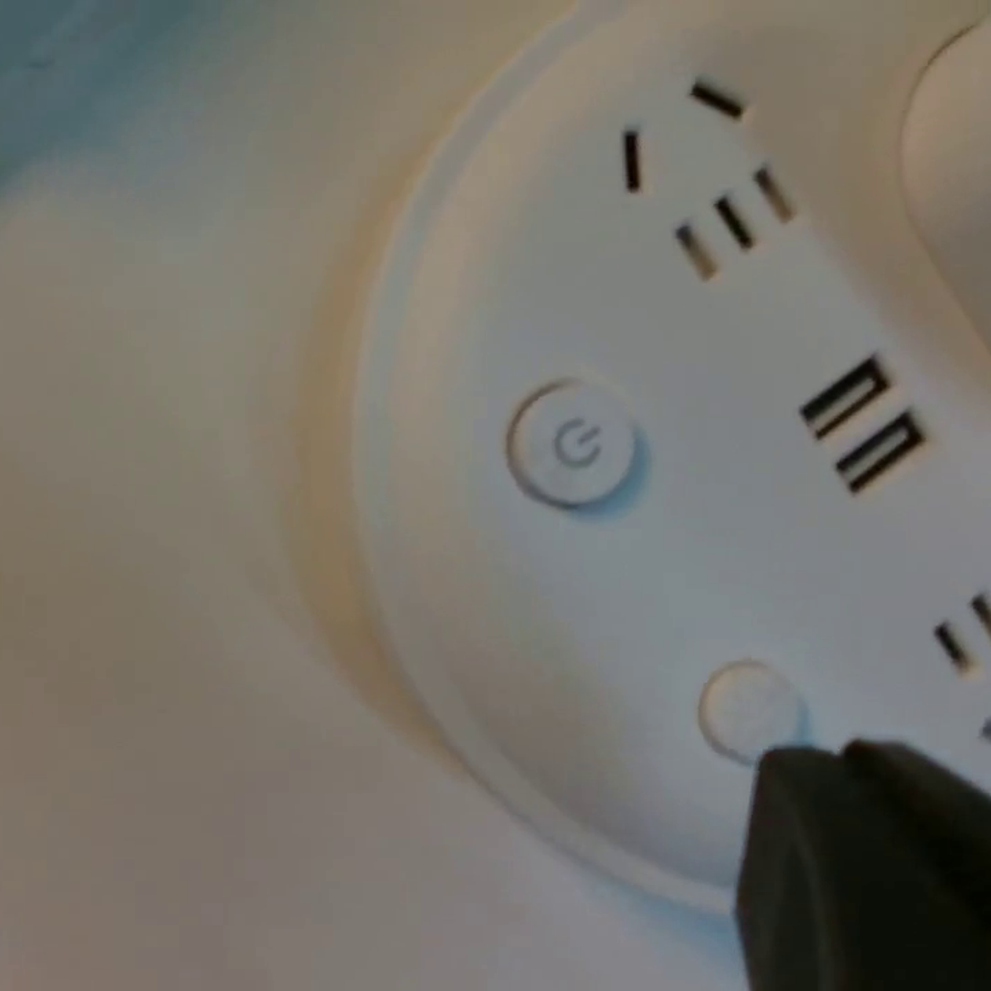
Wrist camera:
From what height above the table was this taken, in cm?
18
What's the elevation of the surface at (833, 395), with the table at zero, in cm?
3
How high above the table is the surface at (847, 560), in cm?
3
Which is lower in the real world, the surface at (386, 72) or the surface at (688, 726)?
surface at (386, 72)
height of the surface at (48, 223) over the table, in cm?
0
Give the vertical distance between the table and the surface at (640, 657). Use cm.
3
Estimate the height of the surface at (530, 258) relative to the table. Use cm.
3
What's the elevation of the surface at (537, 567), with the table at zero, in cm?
3
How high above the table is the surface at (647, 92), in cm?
3
